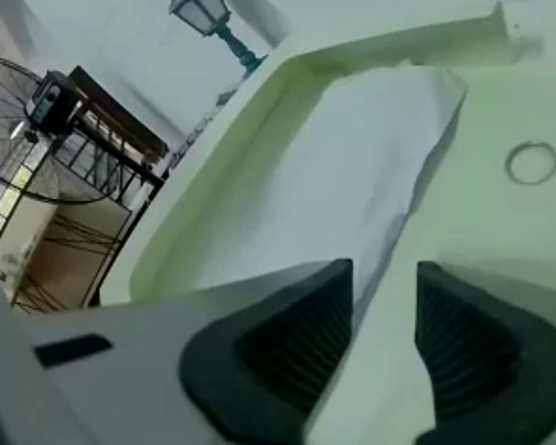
Q1. What's the distance to point 260,74 from the camera position?
A1. Around 25.9 centimeters.

Q2. So how far away from us is point 382,243 in this picture?
A2. Around 15.4 centimeters.

Q3. closer one? point 404,216 / point 262,138
A3. Point 404,216.

Q4. Next: depth of point 357,378 minus depth of point 523,194.
A4. Around 3.3 centimeters.

Q5. I'd like the distance from the camera to point 547,81.
A5. Around 10.6 centimeters.

